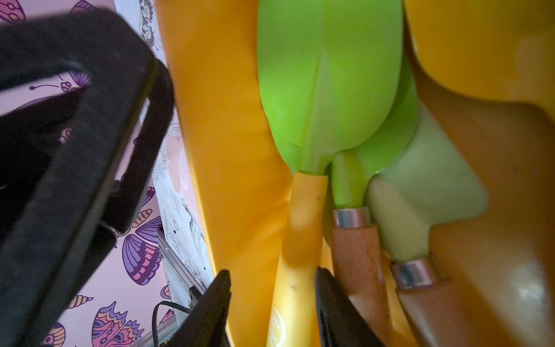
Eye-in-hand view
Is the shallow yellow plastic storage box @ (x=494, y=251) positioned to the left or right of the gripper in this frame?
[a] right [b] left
[a]
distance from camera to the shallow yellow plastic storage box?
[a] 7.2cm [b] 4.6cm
[a]
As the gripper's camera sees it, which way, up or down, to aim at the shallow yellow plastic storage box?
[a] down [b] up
[b]
